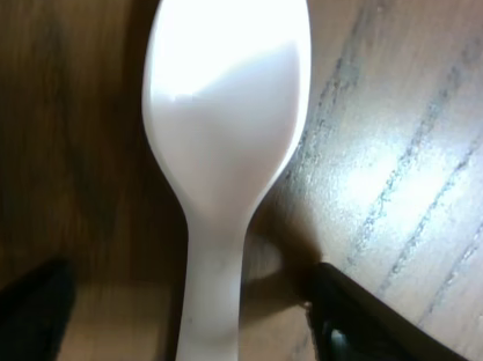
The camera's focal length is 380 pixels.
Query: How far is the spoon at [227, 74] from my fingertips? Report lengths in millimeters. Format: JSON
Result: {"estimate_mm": 55}
